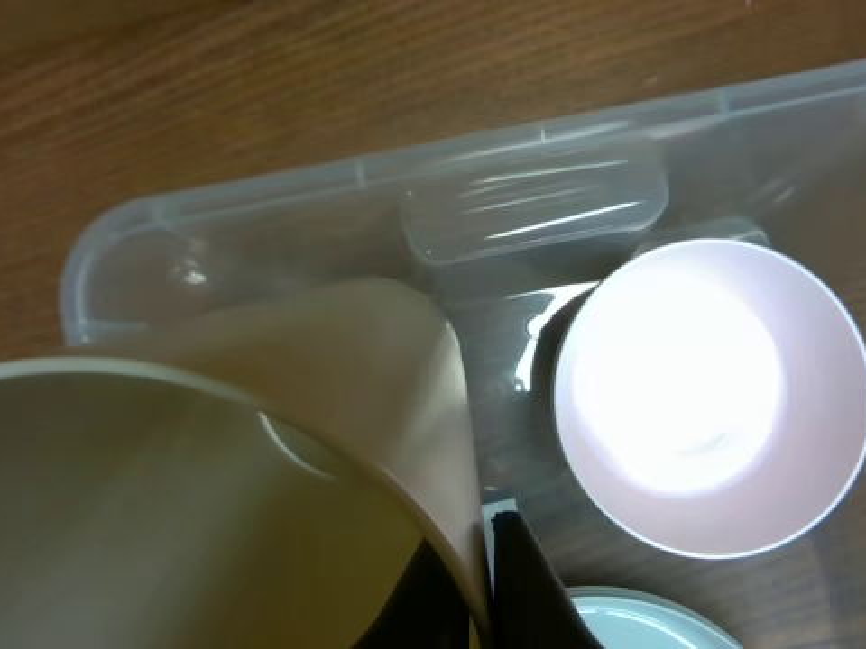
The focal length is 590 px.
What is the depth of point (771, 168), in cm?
20.9
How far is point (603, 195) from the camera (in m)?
0.191
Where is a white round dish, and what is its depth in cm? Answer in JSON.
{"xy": [713, 395], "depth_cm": 23.0}
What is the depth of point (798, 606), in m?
0.286
